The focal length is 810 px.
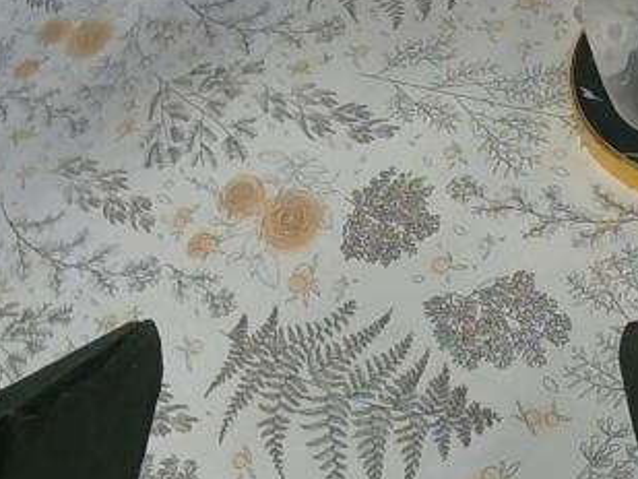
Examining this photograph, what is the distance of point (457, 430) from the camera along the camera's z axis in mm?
382

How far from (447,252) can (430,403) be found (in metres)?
0.083

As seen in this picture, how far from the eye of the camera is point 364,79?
0.511 metres

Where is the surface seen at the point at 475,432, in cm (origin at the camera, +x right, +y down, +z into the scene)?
(7.4, 9.1, 37.8)

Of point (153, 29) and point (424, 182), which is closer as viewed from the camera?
point (424, 182)

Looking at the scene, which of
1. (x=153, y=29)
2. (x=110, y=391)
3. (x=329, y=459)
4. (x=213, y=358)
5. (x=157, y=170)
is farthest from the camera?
(x=153, y=29)

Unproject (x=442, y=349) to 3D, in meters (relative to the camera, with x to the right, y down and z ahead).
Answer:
(0.063, 0.055, 0.404)

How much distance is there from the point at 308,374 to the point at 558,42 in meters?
0.244

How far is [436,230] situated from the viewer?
0.439 meters

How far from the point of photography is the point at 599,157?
0.415m

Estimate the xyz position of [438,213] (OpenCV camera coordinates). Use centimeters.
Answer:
(6.6, -1.4, 44.3)

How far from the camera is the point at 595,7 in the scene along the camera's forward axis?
243mm

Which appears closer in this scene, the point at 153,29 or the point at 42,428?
the point at 42,428

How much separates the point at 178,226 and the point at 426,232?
0.158m

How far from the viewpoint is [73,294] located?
0.509 meters

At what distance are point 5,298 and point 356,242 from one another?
9.14 inches

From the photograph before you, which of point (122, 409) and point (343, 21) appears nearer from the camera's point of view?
point (122, 409)

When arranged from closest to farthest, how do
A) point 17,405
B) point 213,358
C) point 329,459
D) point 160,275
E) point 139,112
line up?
point 17,405 → point 329,459 → point 213,358 → point 160,275 → point 139,112

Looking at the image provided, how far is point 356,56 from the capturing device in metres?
0.523

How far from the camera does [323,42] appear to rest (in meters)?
0.539

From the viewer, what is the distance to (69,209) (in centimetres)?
54.6

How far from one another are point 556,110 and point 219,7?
27.0 cm

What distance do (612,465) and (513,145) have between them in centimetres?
18.4
